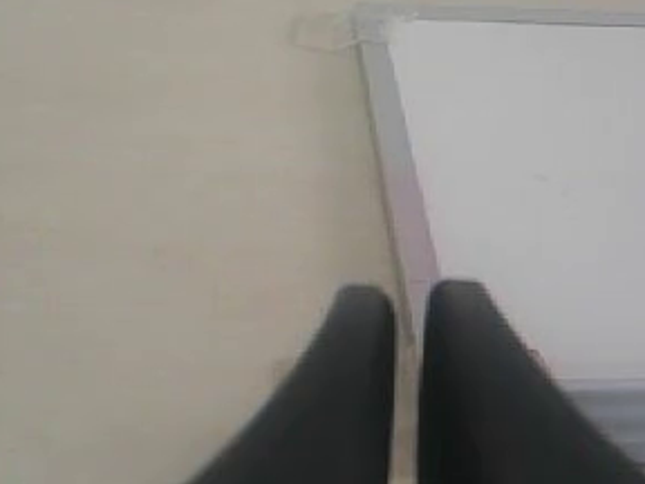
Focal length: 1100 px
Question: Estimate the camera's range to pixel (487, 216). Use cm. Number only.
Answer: 43.0

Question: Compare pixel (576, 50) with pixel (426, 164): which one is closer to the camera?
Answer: pixel (426, 164)

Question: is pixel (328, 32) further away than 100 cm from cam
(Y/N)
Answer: N

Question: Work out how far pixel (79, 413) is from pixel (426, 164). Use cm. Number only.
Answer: 17.3

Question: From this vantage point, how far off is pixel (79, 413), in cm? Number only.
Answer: 36.3

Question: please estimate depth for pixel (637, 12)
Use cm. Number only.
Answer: 60.8

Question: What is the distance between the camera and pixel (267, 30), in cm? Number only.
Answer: 56.6

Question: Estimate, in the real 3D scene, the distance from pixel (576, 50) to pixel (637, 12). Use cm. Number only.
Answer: 8.4

